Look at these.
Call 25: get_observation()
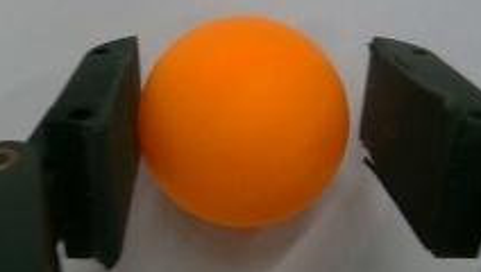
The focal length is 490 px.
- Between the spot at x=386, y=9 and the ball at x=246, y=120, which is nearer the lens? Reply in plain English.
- Between the ball at x=246, y=120 and the spot at x=386, y=9, the lens is nearest to the ball at x=246, y=120.
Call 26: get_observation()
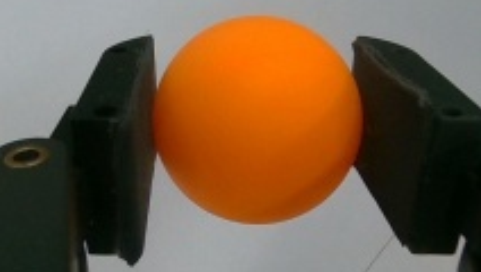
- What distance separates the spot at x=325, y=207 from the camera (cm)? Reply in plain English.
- The distance from the camera to the spot at x=325, y=207 is 23.8 cm.
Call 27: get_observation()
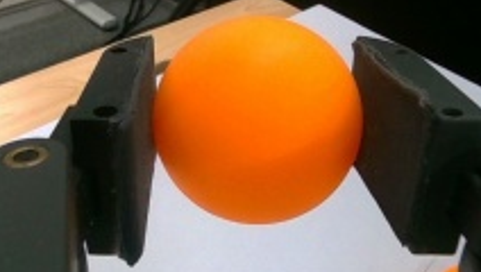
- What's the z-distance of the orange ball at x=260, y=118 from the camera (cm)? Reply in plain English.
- In camera coordinates, the orange ball at x=260, y=118 has a depth of 9.7 cm.
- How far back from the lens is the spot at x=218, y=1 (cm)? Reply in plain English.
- Relative to the camera, the spot at x=218, y=1 sits at a depth of 173.7 cm.
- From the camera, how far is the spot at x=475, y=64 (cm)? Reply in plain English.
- The estimated depth of the spot at x=475, y=64 from the camera is 121.9 cm.
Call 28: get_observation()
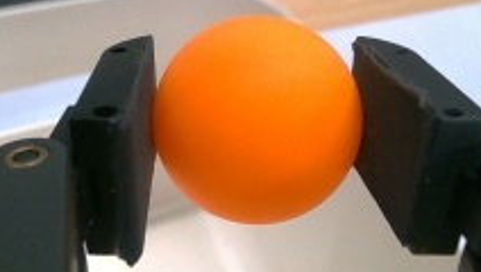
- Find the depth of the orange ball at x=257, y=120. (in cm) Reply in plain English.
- Seen from the camera, the orange ball at x=257, y=120 lies at a depth of 9.5 cm.
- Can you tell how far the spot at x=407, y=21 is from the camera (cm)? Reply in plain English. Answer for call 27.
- From where the picture was taken, the spot at x=407, y=21 is about 134.5 cm away.
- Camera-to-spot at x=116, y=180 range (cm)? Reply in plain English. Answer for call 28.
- Along the camera's viewing axis, the spot at x=116, y=180 is 8.3 cm out.
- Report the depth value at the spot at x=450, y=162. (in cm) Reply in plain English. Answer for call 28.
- The depth of the spot at x=450, y=162 is 8.4 cm.
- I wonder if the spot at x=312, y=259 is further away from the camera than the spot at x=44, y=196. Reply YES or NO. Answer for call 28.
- YES
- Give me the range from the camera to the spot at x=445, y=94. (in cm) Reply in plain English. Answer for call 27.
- The distance from the camera to the spot at x=445, y=94 is 8.9 cm.
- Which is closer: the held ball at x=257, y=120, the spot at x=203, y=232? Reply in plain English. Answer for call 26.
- Of the two, the held ball at x=257, y=120 and the spot at x=203, y=232, the one nearest the camera is the held ball at x=257, y=120.
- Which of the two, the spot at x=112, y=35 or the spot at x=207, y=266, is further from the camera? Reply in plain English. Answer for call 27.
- Between the spot at x=112, y=35 and the spot at x=207, y=266, the greater distance from the camera belongs to the spot at x=112, y=35.
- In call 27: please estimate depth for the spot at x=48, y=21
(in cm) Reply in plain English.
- The camera is separated from the spot at x=48, y=21 by 188.6 cm.
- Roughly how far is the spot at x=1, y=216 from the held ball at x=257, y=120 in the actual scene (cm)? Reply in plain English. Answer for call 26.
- Going straight from the spot at x=1, y=216 to the held ball at x=257, y=120 covers 4.8 cm.
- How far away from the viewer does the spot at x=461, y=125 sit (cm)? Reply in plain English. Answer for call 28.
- Seen from the camera, the spot at x=461, y=125 lies at a depth of 8.1 cm.
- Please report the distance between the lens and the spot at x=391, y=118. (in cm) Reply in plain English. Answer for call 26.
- The camera is separated from the spot at x=391, y=118 by 9.5 cm.
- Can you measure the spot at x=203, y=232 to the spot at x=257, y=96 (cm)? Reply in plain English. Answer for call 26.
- The real-world distance between the spot at x=203, y=232 and the spot at x=257, y=96 is approximately 13.5 cm.
